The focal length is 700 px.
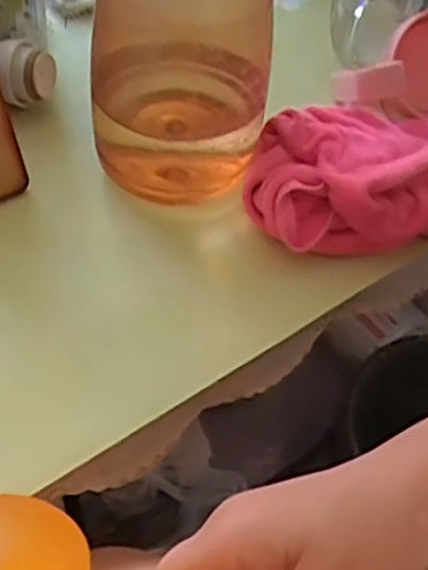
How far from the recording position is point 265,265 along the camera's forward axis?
0.507 m

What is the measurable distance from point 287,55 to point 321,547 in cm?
58.4

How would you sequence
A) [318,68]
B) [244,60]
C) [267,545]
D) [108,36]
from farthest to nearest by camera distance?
1. [318,68]
2. [244,60]
3. [108,36]
4. [267,545]

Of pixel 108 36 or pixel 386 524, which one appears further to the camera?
pixel 108 36

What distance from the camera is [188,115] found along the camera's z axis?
0.532m

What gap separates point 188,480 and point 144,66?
34.8cm

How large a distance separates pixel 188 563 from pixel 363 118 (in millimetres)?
382

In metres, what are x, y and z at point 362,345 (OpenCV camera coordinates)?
(0.177, 0.073, 0.862)

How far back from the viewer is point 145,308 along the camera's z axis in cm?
49.1

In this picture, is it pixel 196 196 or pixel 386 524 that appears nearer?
pixel 386 524

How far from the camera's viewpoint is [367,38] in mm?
660

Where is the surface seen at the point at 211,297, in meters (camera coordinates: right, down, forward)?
(-0.002, 0.009, 0.498)

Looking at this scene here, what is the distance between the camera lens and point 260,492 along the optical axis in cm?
29.5

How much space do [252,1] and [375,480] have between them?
12.21 inches

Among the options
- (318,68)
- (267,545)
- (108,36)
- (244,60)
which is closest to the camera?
(267,545)

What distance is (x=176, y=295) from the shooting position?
49.8 cm

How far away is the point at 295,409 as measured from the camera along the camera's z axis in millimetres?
848

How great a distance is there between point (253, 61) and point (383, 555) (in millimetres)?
365

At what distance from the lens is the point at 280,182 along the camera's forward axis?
1.645ft

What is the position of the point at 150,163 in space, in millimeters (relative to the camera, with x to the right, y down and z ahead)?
(-49, -94, 542)

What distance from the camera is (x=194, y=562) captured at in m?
0.275

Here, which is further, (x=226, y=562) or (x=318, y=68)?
(x=318, y=68)

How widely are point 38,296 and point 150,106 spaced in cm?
16.5
